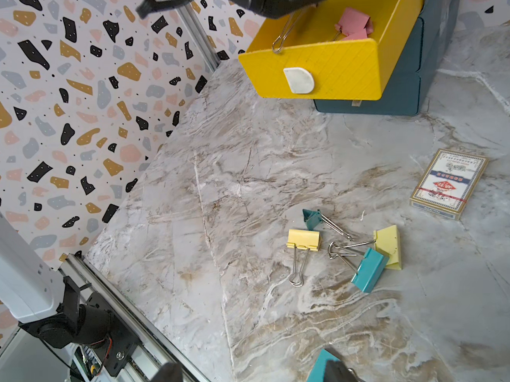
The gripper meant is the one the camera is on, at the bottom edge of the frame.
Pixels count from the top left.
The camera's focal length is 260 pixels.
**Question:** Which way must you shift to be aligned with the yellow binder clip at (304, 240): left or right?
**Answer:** right

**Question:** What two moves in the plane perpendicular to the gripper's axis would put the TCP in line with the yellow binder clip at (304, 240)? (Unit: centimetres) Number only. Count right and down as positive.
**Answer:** 7.5, 11.0

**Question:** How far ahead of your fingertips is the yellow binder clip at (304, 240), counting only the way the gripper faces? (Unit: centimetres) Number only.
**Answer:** 29.0

